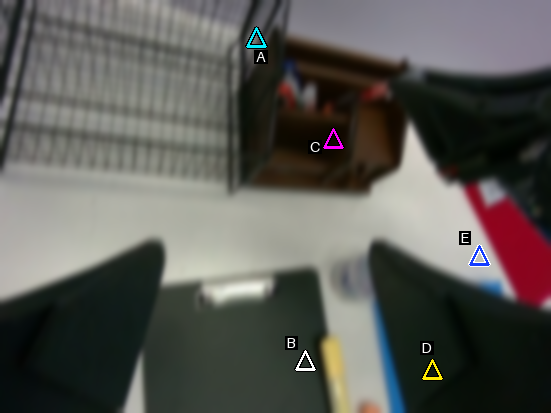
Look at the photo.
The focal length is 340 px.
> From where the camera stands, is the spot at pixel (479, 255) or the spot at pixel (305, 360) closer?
Of the two, the spot at pixel (479, 255) and the spot at pixel (305, 360), the one nearest the camera is the spot at pixel (305, 360).
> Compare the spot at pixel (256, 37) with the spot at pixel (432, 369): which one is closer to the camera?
Of the two, the spot at pixel (256, 37) and the spot at pixel (432, 369), the one nearest the camera is the spot at pixel (432, 369).
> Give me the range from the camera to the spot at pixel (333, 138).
The spot at pixel (333, 138) lies at roughly 434 millimeters from the camera.
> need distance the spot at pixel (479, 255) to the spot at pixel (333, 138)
Between the spot at pixel (479, 255) and the spot at pixel (333, 138), the distance is 346 millimeters.
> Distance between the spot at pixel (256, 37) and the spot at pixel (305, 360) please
The segment joining the spot at pixel (256, 37) and the spot at pixel (305, 360) has a length of 394 millimeters.
